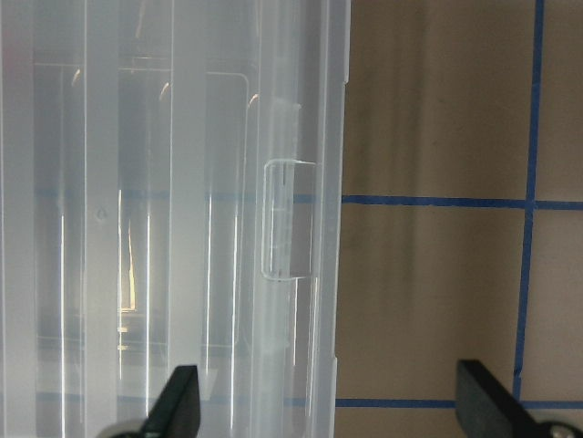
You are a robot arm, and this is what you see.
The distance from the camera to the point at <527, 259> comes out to 49cm.
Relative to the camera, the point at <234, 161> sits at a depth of 45cm.
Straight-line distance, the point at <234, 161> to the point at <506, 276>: 34cm.
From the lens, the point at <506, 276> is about 49cm away.
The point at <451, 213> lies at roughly 48cm from the camera.
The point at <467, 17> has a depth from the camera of 46cm.
